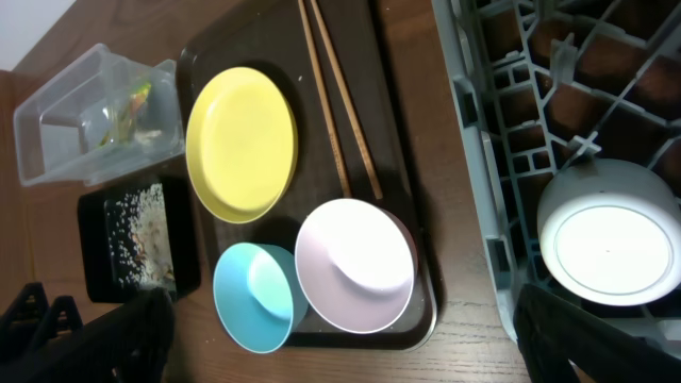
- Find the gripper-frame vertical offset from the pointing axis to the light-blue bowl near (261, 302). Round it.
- You'd move 9 in down.
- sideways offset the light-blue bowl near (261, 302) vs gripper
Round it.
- Looks like 4 in to the left.
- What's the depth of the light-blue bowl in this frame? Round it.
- Estimated at 17 in.
